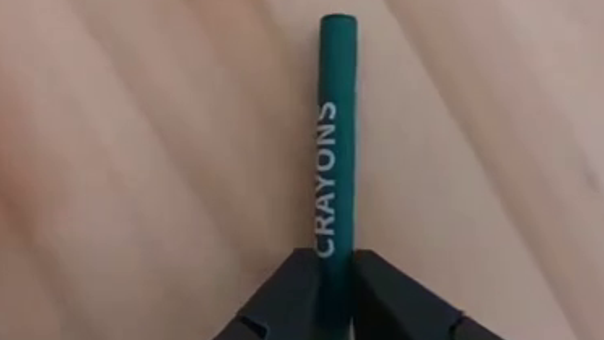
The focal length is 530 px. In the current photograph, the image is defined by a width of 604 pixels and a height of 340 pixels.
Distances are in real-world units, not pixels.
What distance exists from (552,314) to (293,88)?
80mm

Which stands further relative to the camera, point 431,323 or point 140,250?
point 140,250

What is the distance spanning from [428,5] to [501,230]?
55 millimetres

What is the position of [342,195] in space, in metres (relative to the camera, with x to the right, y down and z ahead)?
(0.008, 0.005, 0.109)

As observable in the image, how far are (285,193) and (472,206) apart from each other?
4.3 centimetres

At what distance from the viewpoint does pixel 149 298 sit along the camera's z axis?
0.364 ft

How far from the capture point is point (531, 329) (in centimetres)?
12.3

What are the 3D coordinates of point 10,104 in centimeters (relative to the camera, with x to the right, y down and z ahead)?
(-6.1, -1.4, 10.9)

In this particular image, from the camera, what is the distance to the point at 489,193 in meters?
0.123

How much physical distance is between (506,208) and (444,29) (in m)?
0.044

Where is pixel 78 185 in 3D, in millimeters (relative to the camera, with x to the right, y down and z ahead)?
(-47, 3, 110)

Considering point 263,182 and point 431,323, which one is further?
point 263,182

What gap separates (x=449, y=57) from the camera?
0.404 feet

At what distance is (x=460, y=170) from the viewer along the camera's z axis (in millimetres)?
122

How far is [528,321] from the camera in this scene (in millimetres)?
123

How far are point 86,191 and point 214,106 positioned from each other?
33mm

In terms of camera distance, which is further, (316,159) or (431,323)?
(316,159)

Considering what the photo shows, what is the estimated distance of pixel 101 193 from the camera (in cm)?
11.1

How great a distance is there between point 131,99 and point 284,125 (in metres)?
0.033

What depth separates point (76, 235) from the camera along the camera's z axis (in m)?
0.110

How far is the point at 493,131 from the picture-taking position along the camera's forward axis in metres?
0.124
